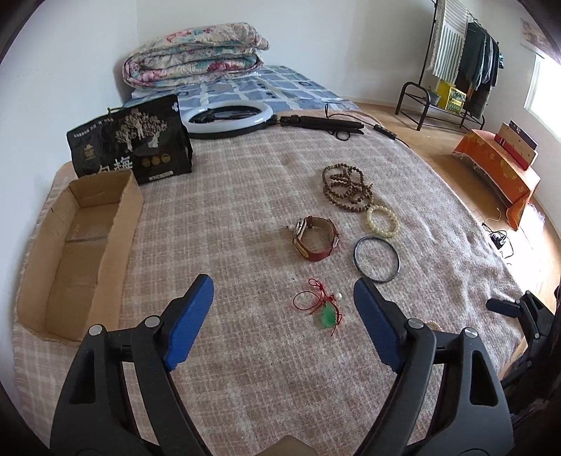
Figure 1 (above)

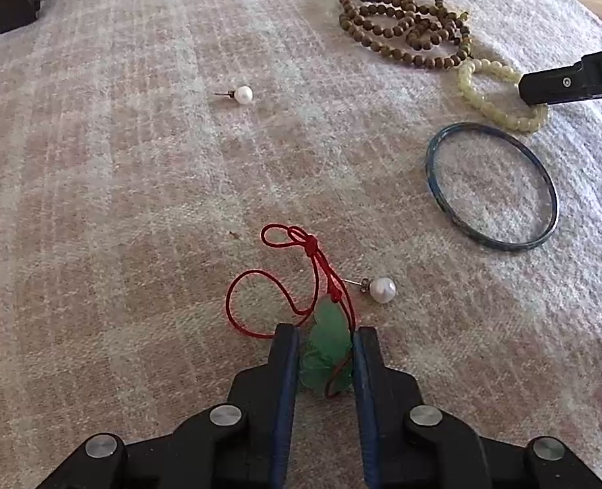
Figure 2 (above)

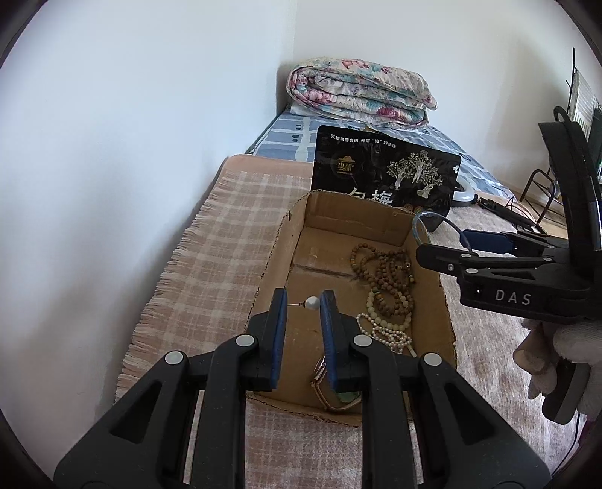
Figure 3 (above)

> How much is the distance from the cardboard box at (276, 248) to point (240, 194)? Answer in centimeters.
21.6
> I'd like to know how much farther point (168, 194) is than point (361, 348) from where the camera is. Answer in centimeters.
21.8
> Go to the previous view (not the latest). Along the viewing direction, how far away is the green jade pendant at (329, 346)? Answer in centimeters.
12.5
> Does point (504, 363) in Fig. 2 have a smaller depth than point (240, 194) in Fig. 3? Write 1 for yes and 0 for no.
1
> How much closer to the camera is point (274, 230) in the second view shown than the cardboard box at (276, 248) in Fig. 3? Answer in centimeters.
8.5
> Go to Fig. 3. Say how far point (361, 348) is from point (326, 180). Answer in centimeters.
29.1
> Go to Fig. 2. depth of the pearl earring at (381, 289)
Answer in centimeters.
13.7
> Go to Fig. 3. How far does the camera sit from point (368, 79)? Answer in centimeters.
84.3
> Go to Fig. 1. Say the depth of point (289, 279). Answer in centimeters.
24.3
